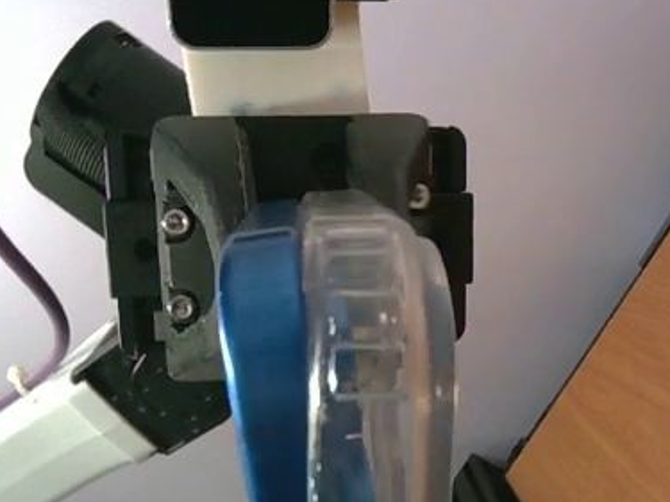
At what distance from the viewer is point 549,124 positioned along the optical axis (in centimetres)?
67.7

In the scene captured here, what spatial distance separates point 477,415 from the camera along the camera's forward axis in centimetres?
72.2

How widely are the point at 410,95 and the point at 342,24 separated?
491 millimetres

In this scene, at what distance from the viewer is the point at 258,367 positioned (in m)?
0.07

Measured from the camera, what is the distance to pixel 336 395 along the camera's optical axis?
6.4 cm

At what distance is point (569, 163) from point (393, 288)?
2.166ft

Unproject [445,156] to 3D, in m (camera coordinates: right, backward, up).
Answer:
(0.033, -0.209, 0.028)

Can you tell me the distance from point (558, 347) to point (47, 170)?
1.872ft

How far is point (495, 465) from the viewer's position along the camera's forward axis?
692 mm

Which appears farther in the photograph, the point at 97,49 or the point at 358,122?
the point at 97,49

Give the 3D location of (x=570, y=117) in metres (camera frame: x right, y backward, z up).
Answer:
(0.227, -0.676, 0.128)

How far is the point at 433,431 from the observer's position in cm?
6.5

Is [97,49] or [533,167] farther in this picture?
[533,167]

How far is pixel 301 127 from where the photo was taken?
0.606 feet

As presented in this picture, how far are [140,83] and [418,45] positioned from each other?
449 millimetres

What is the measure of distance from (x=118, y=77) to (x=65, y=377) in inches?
5.67

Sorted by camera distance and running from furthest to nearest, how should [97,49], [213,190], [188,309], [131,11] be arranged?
[131,11]
[97,49]
[188,309]
[213,190]

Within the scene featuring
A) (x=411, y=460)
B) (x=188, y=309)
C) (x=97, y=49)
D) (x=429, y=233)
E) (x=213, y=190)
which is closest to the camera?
(x=411, y=460)

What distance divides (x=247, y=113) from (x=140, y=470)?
611 millimetres

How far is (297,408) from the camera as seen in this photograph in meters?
0.06

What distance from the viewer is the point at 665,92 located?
674 millimetres

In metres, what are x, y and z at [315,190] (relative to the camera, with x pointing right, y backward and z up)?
(-0.005, -0.185, 0.016)

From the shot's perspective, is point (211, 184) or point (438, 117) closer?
point (211, 184)
